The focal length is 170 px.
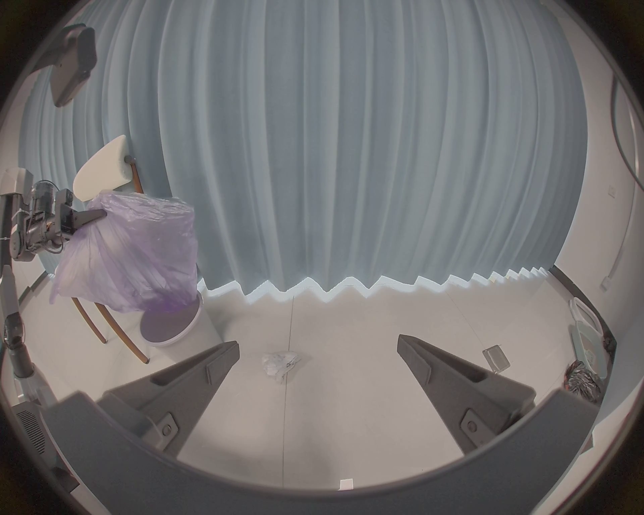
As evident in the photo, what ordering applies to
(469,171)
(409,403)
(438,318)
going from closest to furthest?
(409,403) → (469,171) → (438,318)

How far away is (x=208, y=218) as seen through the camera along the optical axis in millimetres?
641

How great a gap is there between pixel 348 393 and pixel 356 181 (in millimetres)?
683

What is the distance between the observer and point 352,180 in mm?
543

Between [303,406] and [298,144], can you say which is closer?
[303,406]

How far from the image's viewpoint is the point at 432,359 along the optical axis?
6.3 cm

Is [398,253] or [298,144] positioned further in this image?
[398,253]

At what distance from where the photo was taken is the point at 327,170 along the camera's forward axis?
1.659ft

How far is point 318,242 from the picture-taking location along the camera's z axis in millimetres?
678

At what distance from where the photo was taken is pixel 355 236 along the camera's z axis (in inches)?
26.61

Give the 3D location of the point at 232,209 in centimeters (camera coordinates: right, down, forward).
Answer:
(-32.2, -18.6, 59.0)

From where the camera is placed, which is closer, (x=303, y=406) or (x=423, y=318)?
(x=303, y=406)

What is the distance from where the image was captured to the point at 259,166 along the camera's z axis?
19.59 inches

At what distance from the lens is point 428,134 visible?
44.3cm

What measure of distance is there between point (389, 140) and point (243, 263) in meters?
0.707

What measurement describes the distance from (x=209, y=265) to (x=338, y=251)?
59.2cm

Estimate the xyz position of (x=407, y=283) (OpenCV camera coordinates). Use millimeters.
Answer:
(440, 116, 812)

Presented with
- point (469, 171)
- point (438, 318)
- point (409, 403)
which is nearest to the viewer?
point (409, 403)

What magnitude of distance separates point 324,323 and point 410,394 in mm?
401

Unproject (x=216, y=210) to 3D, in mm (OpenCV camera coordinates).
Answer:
(-404, -193, 607)

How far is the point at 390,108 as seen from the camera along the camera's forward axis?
40.2 cm

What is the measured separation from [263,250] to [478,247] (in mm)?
1054

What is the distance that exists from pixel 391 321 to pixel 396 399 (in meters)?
0.311
